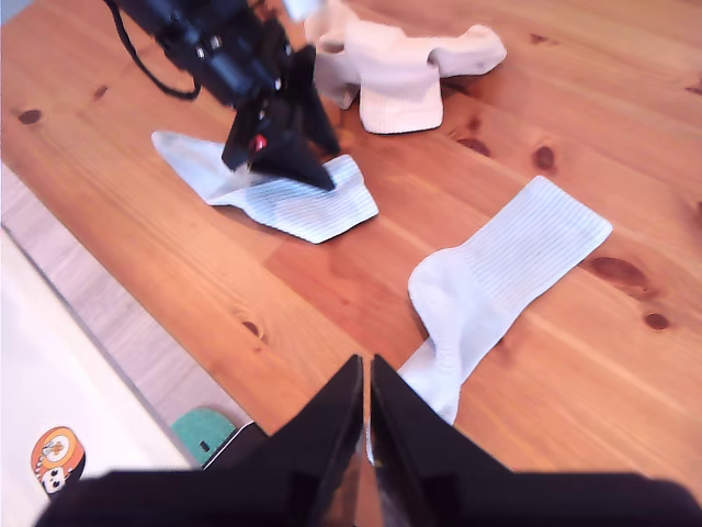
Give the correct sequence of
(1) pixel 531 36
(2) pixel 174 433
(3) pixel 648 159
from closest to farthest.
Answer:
(2) pixel 174 433
(3) pixel 648 159
(1) pixel 531 36

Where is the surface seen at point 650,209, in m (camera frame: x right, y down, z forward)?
(0.210, -0.041, 0.358)

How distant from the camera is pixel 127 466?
32.7 cm

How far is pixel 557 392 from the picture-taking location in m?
0.314

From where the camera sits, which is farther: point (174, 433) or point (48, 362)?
point (48, 362)

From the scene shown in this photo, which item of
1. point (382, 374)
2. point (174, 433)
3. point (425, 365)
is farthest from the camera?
point (174, 433)

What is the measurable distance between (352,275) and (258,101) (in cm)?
14.1

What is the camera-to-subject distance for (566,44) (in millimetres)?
446

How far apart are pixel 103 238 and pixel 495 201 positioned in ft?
1.117

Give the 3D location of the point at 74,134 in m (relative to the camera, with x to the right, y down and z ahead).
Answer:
(-0.297, -0.138, 0.520)

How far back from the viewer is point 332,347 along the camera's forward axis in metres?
0.357

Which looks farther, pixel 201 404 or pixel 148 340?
pixel 148 340

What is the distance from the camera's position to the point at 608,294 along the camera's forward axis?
0.336 metres

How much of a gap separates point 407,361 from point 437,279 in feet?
0.195

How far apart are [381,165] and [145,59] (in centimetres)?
32.2

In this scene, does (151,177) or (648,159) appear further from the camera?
(151,177)

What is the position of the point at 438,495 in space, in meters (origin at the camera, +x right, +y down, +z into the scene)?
(0.010, 0.029, 0.062)

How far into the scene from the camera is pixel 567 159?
0.391m

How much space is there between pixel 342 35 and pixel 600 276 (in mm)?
279

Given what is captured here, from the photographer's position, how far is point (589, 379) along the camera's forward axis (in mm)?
314

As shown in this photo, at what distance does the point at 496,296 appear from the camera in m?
0.344

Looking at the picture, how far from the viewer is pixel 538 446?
30.2 cm

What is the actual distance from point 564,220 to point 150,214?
0.347 meters
